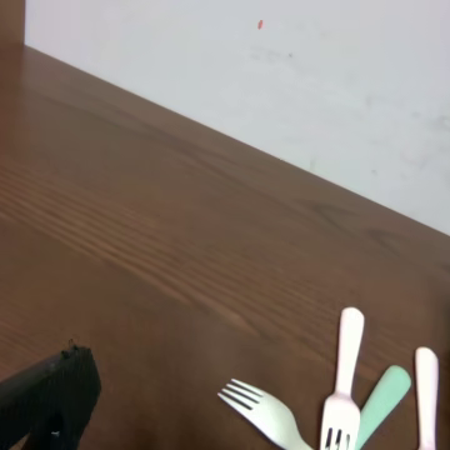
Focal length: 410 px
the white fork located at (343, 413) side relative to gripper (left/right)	right
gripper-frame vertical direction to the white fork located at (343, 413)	down
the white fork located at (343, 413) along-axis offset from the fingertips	14 cm
